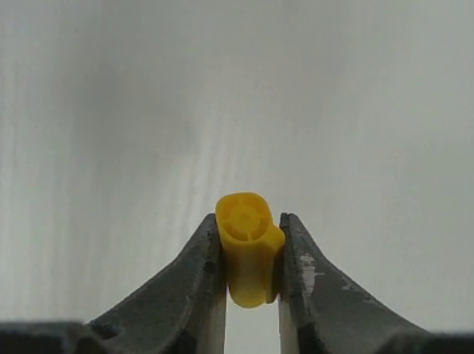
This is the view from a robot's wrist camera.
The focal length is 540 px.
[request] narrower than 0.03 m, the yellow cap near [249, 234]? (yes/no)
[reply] yes
